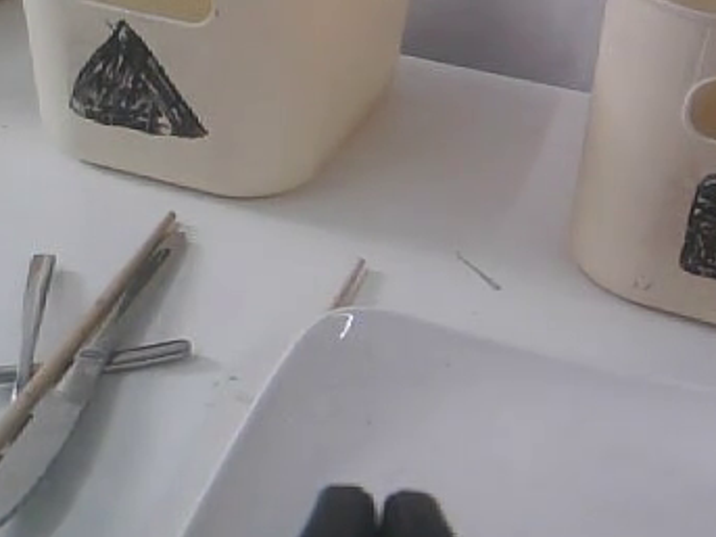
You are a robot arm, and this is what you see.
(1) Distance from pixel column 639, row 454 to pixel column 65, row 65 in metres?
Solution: Approx. 0.340m.
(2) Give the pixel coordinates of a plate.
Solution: column 650, row 535
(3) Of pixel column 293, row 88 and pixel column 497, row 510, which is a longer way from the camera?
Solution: Pixel column 293, row 88.
